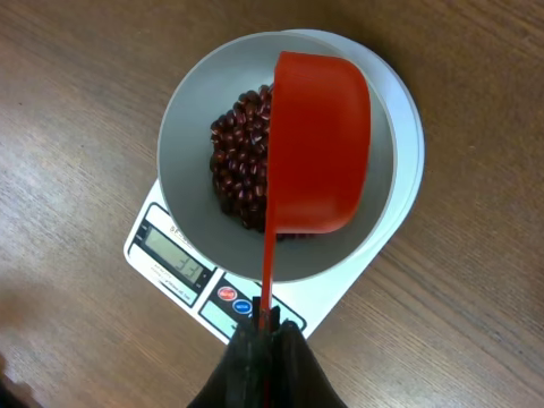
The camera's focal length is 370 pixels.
Prompt: Which way does the display travel if it's shoved outward, away from the photo's middle, right or left?
Response: left

Prompt: Would at least one of these be false in the camera view: 'the display is right of the gripper', 'the gripper is left of the display'?
Response: yes

